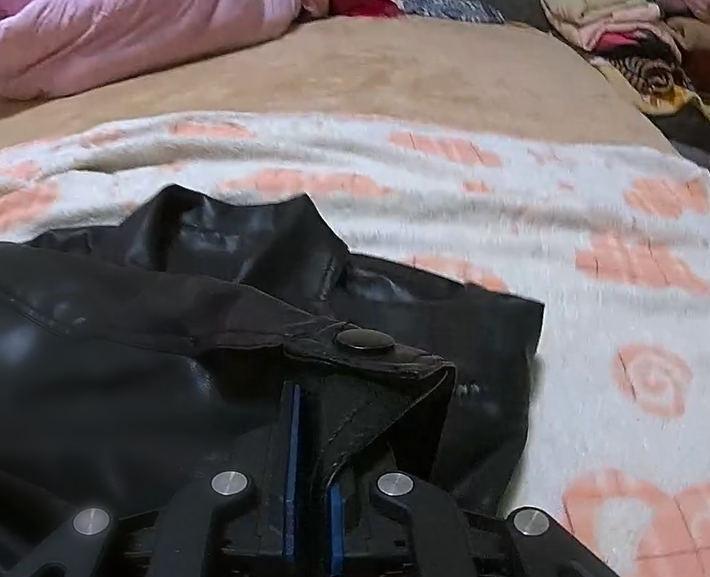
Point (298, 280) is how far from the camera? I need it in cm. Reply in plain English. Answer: Close to 27.9 centimetres.
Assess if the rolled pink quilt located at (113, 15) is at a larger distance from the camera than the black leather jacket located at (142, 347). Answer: yes
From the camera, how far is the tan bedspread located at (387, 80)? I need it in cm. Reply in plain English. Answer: Close to 70.8 centimetres.
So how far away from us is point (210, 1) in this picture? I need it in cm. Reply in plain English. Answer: 80.2 centimetres, roughly.
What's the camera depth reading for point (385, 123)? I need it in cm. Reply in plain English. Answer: Roughly 52.7 centimetres.
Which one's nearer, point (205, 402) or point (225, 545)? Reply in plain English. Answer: Going with point (225, 545).
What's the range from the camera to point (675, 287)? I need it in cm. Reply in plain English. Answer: Its depth is about 31.3 centimetres.
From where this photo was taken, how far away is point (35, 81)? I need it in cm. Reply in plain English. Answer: Maybe 74.0 centimetres.
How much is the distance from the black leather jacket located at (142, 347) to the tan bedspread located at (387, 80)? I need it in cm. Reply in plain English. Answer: Somewhere around 67.3 centimetres.
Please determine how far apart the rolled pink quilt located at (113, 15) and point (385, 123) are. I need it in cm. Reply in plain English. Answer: Approximately 66.4 centimetres.
